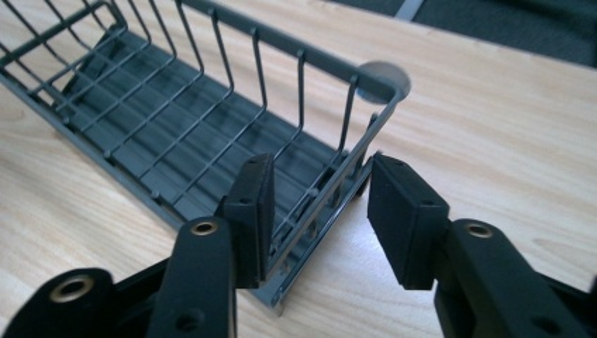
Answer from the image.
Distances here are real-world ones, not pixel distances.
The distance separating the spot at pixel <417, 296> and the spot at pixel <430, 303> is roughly 8mm.
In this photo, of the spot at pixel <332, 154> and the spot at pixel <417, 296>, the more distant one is the spot at pixel <332, 154>.
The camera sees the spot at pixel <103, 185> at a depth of 219mm.
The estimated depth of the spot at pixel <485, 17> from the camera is 1241mm.
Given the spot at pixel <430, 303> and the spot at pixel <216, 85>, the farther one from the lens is the spot at pixel <216, 85>.
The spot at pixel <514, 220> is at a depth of 197mm.
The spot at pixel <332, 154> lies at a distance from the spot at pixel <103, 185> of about 166mm.
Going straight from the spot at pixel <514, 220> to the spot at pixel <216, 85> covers 232mm.
